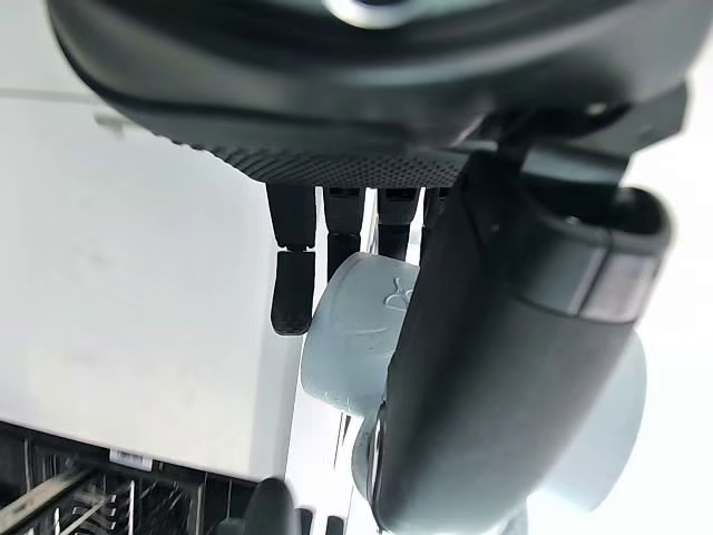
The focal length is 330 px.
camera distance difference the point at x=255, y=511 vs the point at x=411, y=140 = 63 mm
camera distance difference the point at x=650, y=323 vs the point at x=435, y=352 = 410 mm
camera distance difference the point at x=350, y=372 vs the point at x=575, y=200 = 73 mm
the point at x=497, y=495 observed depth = 62 mm
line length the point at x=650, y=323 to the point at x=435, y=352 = 559 mm
